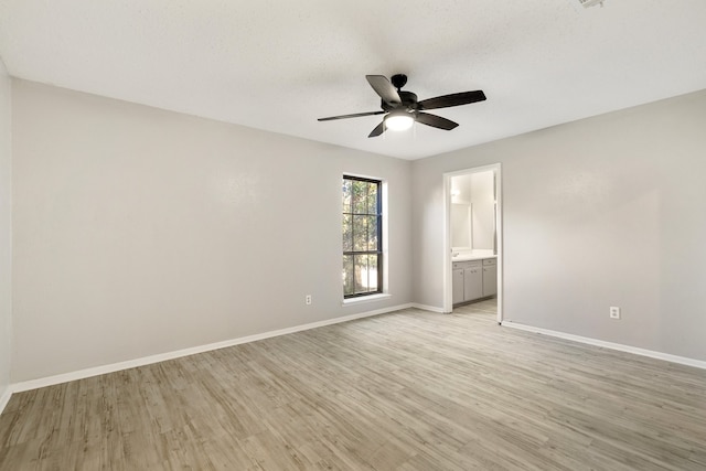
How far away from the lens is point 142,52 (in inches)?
91.9

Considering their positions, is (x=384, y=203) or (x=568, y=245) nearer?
(x=568, y=245)

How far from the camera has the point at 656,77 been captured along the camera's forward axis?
9.00ft

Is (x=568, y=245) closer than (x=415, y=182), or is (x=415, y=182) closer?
(x=568, y=245)

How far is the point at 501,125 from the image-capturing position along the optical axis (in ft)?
12.8

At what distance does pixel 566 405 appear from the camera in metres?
2.36

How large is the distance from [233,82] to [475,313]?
466cm

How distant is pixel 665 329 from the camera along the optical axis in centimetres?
321

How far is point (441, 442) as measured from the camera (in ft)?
6.41

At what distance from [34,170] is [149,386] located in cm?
209

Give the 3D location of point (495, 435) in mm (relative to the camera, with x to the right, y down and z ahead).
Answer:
(905, 1265, 2021)

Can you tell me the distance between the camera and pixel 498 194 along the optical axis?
4.53m

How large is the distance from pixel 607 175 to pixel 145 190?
4970mm

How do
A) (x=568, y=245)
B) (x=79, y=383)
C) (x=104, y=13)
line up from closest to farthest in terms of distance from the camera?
(x=104, y=13), (x=79, y=383), (x=568, y=245)

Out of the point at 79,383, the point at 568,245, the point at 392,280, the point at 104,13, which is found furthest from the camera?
the point at 392,280

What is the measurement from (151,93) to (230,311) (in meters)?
2.38

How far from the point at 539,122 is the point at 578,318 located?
93.8 inches

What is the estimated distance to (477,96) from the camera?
2354 mm

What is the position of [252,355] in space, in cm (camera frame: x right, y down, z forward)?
(-108, 128, 341)

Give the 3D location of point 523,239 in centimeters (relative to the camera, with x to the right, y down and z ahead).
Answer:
(229, 6, 429)

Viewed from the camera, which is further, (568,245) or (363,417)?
(568,245)

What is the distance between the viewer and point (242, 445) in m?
1.95

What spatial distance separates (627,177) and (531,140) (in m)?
1.15
